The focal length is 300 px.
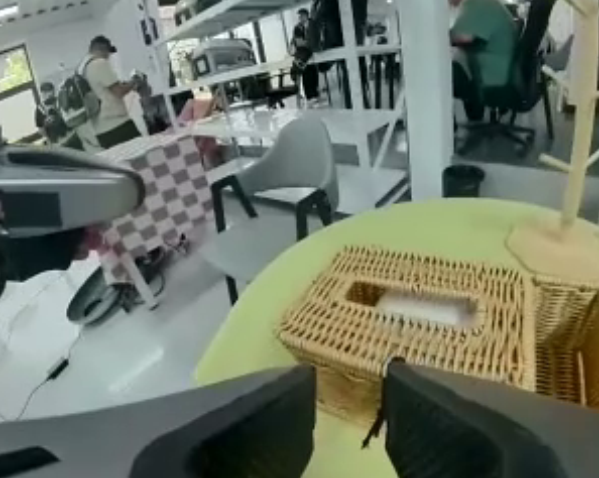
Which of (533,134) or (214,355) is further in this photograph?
(533,134)

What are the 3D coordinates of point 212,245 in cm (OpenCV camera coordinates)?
(-32.9, 2.5, 116.2)

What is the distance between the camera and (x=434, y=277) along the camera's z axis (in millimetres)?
238

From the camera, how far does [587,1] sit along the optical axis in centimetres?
17.6

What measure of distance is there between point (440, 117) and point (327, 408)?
5.513 ft

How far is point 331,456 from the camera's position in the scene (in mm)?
243

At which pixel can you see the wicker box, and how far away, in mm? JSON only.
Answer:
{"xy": [410, 311], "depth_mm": 223}

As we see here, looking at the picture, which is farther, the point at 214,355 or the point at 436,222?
the point at 436,222

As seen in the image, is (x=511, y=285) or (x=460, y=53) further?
(x=460, y=53)

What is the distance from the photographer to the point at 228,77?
6.055 feet

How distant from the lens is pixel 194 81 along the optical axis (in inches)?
83.81

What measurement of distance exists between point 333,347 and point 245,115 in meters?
2.686

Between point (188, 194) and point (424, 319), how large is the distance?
63.00 inches

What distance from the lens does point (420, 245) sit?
0.441 m

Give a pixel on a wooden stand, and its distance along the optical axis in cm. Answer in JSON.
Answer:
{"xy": [581, 150], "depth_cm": 26.3}

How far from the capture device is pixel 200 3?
189.1cm

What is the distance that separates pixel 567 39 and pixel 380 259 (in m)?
2.487

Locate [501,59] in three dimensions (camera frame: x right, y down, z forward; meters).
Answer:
(1.128, -1.033, 1.326)

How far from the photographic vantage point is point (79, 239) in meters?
0.190
